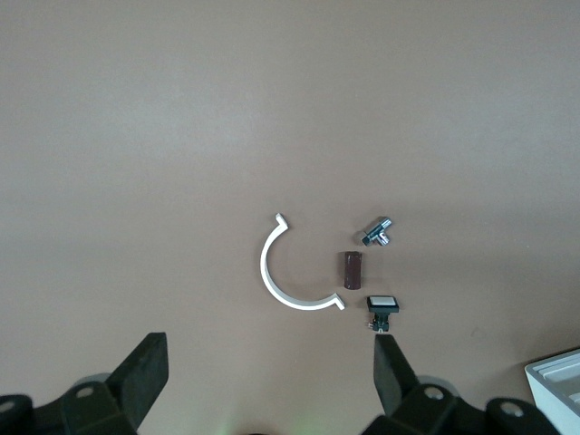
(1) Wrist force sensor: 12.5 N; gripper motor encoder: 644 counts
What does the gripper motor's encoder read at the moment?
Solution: The gripper motor encoder reads 644 counts.
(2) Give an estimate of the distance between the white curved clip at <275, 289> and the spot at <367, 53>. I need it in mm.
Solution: Approximately 418 mm.
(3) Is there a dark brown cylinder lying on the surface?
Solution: Yes, there is a dark brown cylinder on the surface.
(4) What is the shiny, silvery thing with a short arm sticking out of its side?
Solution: A small metal fitting
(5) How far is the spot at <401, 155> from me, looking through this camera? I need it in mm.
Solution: Approximately 583 mm.
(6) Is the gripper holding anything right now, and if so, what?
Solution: Nothing
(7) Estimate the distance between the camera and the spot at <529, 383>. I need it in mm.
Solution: Approximately 645 mm.
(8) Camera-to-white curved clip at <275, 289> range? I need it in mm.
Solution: Approximately 615 mm.
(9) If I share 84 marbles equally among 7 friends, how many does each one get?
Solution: Each friend gets 12 marbles.
